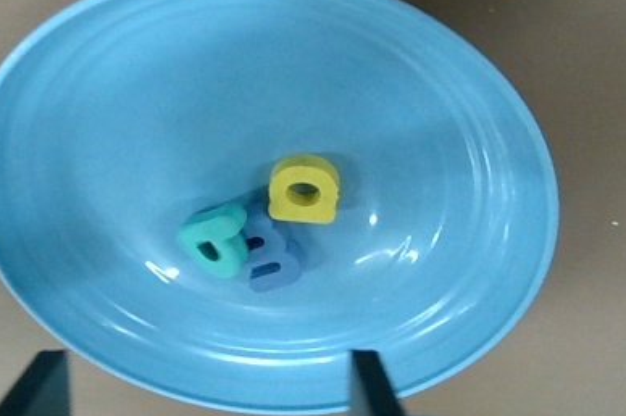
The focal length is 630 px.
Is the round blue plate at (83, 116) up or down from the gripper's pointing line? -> In the end effector's frame, the vertical direction toward the round blue plate at (83, 116) is up.
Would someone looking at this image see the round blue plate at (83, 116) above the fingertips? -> Yes.
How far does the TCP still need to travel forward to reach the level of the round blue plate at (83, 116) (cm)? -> Approximately 5.4 centimeters.
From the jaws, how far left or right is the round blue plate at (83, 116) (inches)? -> Roughly 1.8 inches to the left for the round blue plate at (83, 116).
